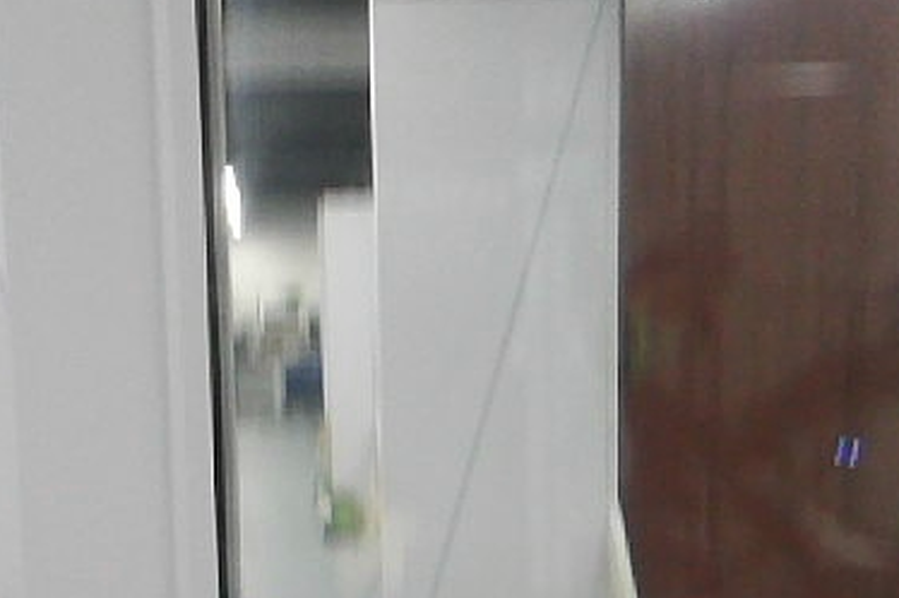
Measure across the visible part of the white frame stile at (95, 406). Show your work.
Physical span ≈ 7.6 cm
Endpoints: (19, 411), (213, 400)
Span in the image = √((213 - 19)² + (411 - 400)²) = 194 px
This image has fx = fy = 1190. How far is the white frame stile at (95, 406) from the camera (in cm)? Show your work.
Depth = focal length · physical span / span in the image = 1190 · 7.6 / 194 = 46.6 cm
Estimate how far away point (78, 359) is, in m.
0.456
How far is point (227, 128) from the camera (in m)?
0.491
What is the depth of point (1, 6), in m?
0.455
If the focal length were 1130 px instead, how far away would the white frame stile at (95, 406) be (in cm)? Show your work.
Depth = focal length · physical span / span in the image = 1130 · 7.6 / 194 = 44.3 cm
